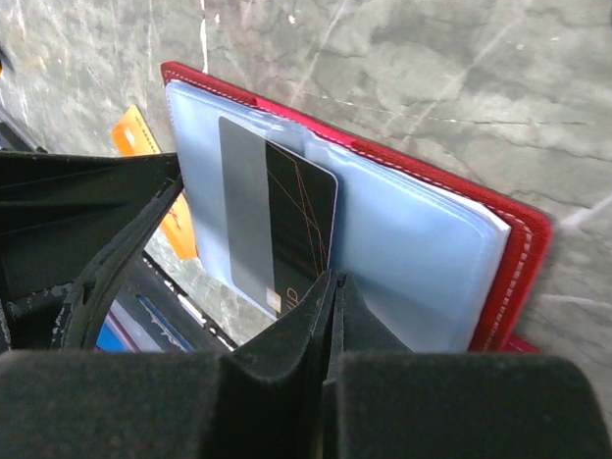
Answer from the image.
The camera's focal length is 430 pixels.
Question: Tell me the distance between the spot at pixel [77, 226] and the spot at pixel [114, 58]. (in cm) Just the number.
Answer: 9

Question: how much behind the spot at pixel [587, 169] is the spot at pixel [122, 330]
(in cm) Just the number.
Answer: 42

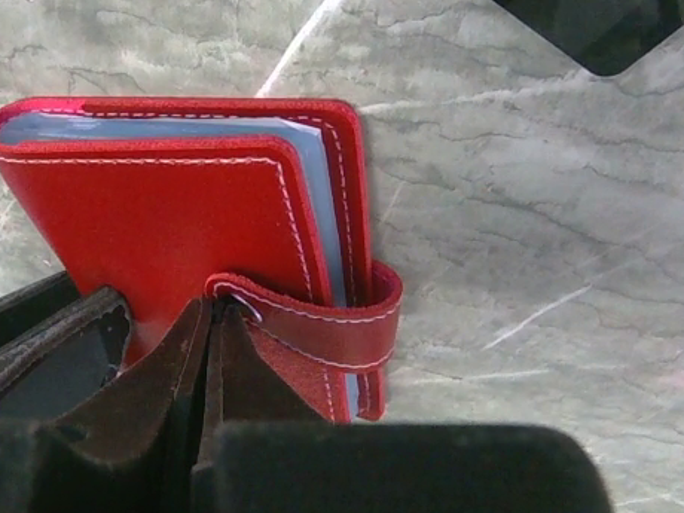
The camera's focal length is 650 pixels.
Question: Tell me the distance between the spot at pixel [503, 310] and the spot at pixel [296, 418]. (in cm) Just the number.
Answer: 8

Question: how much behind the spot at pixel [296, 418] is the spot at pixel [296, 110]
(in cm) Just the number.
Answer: 4

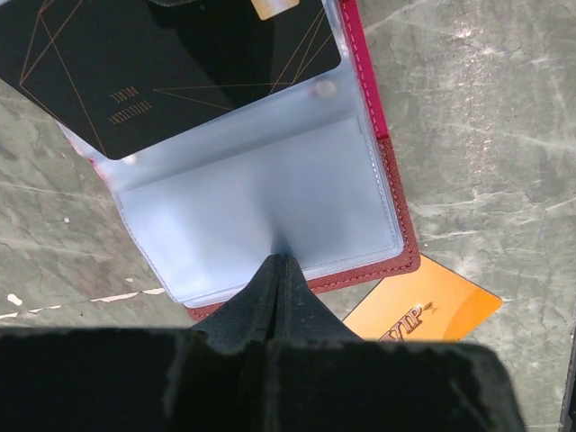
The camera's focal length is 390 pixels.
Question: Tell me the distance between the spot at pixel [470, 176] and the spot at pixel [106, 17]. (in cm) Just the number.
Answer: 12

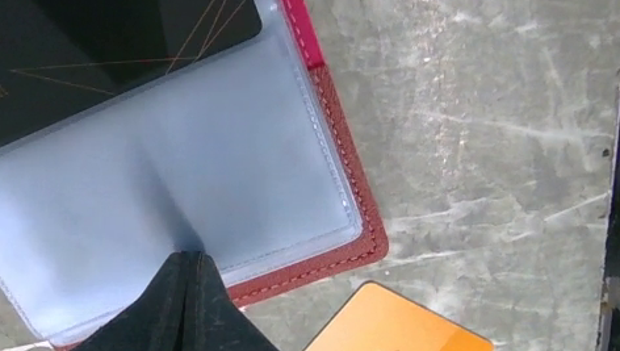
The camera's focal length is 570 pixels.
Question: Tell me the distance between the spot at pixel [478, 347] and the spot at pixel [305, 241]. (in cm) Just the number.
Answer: 8

